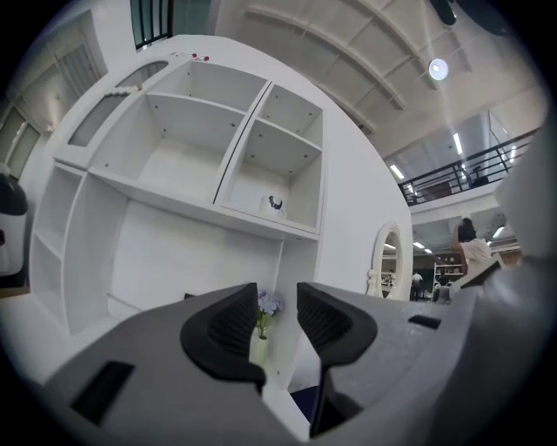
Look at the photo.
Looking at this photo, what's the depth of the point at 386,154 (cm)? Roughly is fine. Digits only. 356
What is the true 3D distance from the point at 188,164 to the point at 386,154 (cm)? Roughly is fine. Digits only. 565
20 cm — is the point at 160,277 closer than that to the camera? Nope
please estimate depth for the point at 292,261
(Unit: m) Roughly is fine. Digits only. 0.46
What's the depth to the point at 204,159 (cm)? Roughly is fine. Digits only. 51
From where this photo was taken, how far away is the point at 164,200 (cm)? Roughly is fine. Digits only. 27
